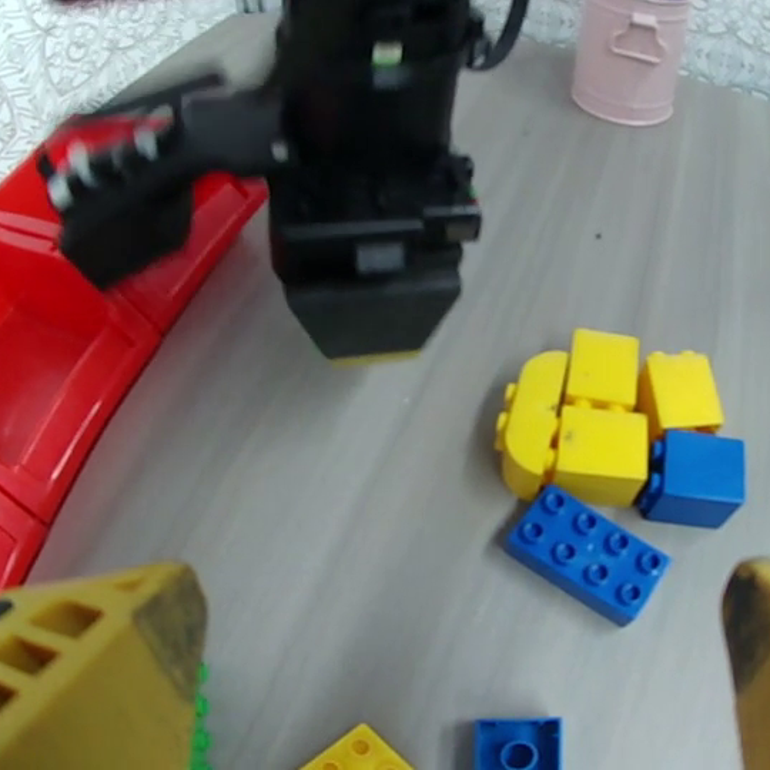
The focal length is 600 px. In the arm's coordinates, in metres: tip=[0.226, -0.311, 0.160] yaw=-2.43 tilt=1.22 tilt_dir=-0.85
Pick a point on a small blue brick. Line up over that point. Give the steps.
Small blue brick: at (516, 746)
Spot straight below the gripper: (461, 698)
Error right in the image ~ 0.019 m
Error up in the image ~ -0.023 m
Image right, in the arm's axes = (cos(yaw), sin(yaw)) = (cos(-2.43), sin(-2.43)) = (-0.757, -0.653)
Image up, in the arm's axes = (-sin(yaw), cos(yaw)) = (0.653, -0.757)
Move = error right * image right + error up * image up = 0.019 * (-0.757, -0.653) + (-0.023) * (0.653, -0.757) = (-0.029, 0.005) m
New position = tip + move = (0.226, -0.311) + (-0.029, 0.005) = (0.197, -0.306) m
Distance to move = sqrt((-0.029)**2 + 0.005**2) = 0.029 m
Lined up before the move (within 0.02 m)? 0.029 >= 0.02, so no
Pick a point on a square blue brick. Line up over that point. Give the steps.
Square blue brick: at (695, 476)
Spot straight below the gripper: (461, 698)
Error right in the image ~ 0.100 m
Error up in the image ~ 0.080 m
Image right, in the arm's axes = (cos(yaw), sin(yaw)) = (cos(-2.43), sin(-2.43)) = (-0.757, -0.653)
Image up, in the arm's axes = (-sin(yaw), cos(yaw)) = (0.653, -0.757)
Move = error right * image right + error up * image up = 0.100 * (-0.757, -0.653) + 0.080 * (0.653, -0.757) = (-0.023, -0.126) m
New position = tip + move = (0.226, -0.311) + (-0.023, -0.126) = (0.203, -0.437) m
Distance to move = sqrt((-0.023)**2 + (-0.126)**2) = 0.128 m
Lined up before the move (within 0.02 m)? 0.128 >= 0.02, so no
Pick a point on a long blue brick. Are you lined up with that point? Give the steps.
Long blue brick: at (588, 553)
Spot straight below the gripper: (461, 698)
Error right in the image ~ 0.052 m
Error up in the image ~ 0.056 m
Image right, in the arm's axes = (cos(yaw), sin(yaw)) = (cos(-2.43), sin(-2.43)) = (-0.757, -0.653)
Image up, in the arm's axes = (-sin(yaw), cos(yaw)) = (0.653, -0.757)
Move = error right * image right + error up * image up = 0.052 * (-0.757, -0.653) + 0.056 * (0.653, -0.757) = (-0.003, -0.076) m
New position = tip + move = (0.226, -0.311) + (-0.003, -0.076) = (0.223, -0.387) m
Distance to move = sqrt((-0.003)**2 + (-0.076)**2) = 0.076 m
Lined up (within 0.02 m)? 0.076 >= 0.02, so no
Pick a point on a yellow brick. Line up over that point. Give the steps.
Yellow brick: at (360, 753)
Spot straight below the gripper: (461, 698)
Error right in the image ~ -0.040 m
Error up in the image ~ -0.026 m
Image right, in the arm's axes = (cos(yaw), sin(yaw)) = (cos(-2.43), sin(-2.43)) = (-0.757, -0.653)
Image up, in the arm's axes = (-sin(yaw), cos(yaw)) = (0.653, -0.757)
Move = error right * image right + error up * image up = -0.040 * (-0.757, -0.653) + (-0.026) * (0.653, -0.757) = (0.013, 0.046) m
New position = tip + move = (0.226, -0.311) + (0.013, 0.046) = (0.239, -0.265) m
Distance to move = sqrt(0.013**2 + 0.046**2) = 0.048 m
Lined up before the move (within 0.02 m)? 0.048 >= 0.02, so no
